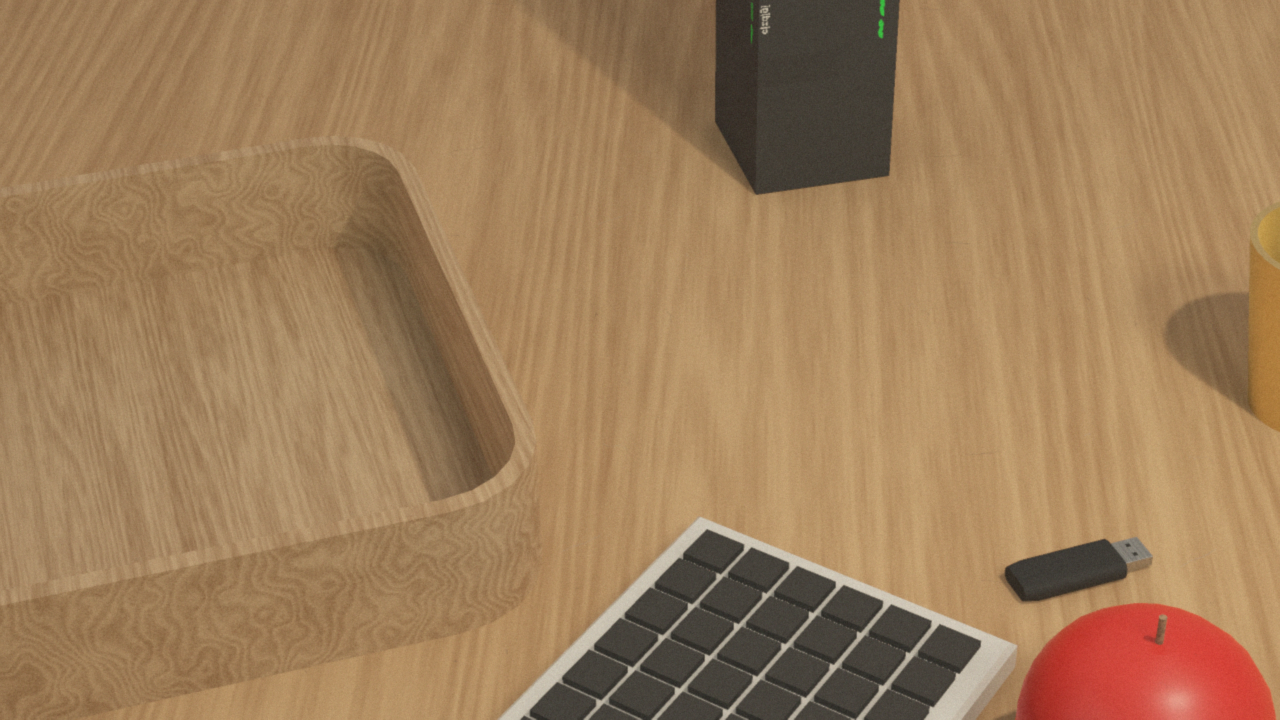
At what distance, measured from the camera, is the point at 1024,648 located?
79.9 cm

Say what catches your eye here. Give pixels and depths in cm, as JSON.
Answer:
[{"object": "USB stick", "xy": [1076, 568], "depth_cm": 82.2}]

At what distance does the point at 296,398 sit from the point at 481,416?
0.294 feet

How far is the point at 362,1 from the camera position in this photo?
3.987 ft

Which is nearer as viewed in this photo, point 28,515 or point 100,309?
point 28,515

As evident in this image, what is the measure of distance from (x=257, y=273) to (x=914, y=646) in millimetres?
366

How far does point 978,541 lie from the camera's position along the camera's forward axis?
84.7 cm

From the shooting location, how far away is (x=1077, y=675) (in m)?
0.692

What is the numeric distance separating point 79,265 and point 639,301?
242 millimetres

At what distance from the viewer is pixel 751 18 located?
100.8cm

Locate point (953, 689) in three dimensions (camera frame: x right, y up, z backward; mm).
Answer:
(105, -111, -763)

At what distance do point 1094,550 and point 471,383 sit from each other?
24.6cm

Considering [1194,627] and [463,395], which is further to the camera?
[463,395]

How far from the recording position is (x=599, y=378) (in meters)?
0.934

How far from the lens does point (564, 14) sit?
1.200 metres

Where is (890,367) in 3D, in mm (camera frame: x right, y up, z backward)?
(103, -3, -938)

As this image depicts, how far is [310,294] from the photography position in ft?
3.220

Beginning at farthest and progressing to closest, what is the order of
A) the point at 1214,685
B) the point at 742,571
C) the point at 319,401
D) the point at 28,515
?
the point at 319,401 → the point at 28,515 → the point at 742,571 → the point at 1214,685
